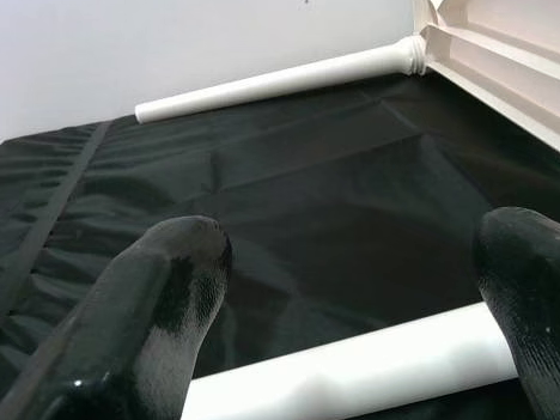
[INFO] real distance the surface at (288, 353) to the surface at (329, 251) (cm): 8.2
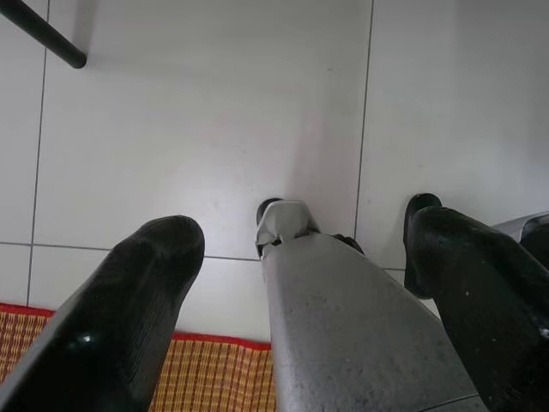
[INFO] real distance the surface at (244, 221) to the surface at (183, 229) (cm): 51.1
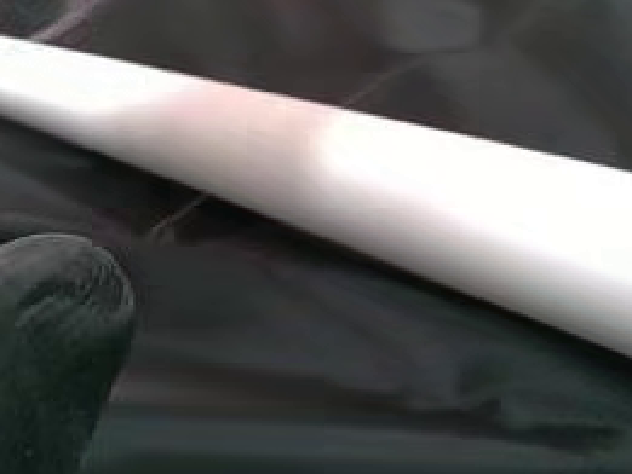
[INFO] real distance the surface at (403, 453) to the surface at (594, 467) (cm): 2.8
